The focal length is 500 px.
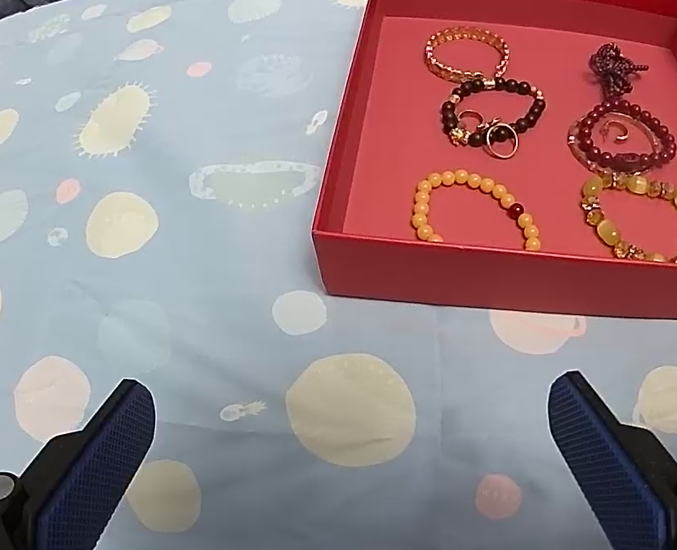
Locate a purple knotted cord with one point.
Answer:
(612,64)

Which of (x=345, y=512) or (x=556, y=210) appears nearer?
(x=345, y=512)

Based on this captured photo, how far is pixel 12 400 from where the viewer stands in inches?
8.62

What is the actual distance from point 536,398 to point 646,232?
112mm

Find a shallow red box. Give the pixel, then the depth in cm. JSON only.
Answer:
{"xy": [559, 286], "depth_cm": 19.2}

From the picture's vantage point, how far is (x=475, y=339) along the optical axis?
8.49 inches

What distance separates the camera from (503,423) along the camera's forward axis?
196 mm

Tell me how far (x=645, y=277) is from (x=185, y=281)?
211 millimetres

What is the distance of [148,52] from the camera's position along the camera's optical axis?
355 millimetres

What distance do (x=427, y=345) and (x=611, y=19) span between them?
0.29 metres

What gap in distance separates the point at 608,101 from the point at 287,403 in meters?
0.26

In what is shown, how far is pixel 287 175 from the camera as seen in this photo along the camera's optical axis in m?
0.27

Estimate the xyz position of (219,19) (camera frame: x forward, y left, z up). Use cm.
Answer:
(36.9, 10.0, 20.9)

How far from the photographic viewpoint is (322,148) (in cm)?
28.1

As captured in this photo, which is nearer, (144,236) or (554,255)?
(554,255)

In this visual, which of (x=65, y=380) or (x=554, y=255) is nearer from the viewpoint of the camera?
(x=554, y=255)

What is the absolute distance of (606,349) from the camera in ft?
0.67

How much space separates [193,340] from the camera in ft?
0.75

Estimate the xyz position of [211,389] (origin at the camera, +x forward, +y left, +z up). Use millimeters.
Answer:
(216, 57, -52)
